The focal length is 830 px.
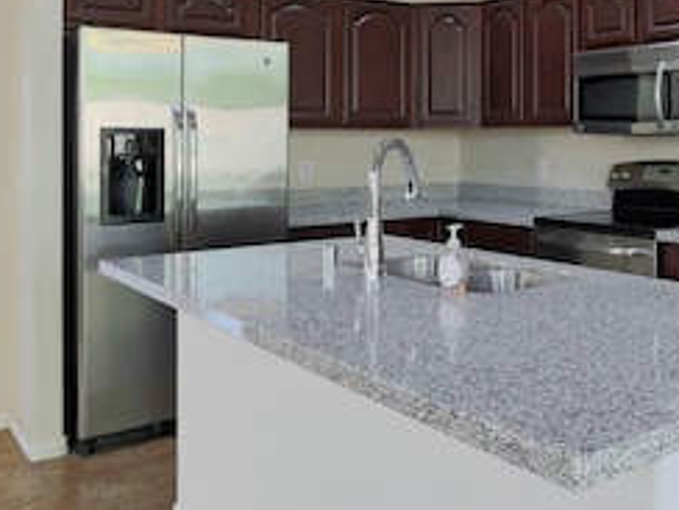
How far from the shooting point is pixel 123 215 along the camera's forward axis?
3840 millimetres

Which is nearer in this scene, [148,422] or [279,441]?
[279,441]

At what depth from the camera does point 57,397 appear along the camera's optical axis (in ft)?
12.6

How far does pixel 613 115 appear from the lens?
3.93 meters

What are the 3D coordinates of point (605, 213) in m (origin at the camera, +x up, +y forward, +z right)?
(0.21, 4.24, 1.41)

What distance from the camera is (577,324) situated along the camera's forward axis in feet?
5.68

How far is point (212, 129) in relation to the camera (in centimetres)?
395

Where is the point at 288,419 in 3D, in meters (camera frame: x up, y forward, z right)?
(-0.41, 2.29, -0.11)

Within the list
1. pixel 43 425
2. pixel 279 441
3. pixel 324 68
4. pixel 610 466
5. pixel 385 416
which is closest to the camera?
pixel 610 466

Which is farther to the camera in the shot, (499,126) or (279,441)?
(499,126)

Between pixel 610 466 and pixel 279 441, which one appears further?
pixel 279 441

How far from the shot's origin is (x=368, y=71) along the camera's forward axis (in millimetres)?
4857

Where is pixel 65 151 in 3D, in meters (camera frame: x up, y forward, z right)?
(0.46, 3.80, -1.11)

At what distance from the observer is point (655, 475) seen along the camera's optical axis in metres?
1.20

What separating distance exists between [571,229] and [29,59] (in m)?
2.43

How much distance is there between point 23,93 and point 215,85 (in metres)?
0.75

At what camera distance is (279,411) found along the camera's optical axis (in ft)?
7.65

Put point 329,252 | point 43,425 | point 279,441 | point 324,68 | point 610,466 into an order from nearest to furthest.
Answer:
point 610,466 < point 279,441 < point 329,252 < point 43,425 < point 324,68

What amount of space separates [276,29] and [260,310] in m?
2.88

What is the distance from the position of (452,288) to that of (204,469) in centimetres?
110

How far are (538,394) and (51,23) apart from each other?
9.84 feet

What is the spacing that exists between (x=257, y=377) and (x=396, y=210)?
8.99ft

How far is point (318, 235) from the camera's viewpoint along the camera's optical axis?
4.59 metres
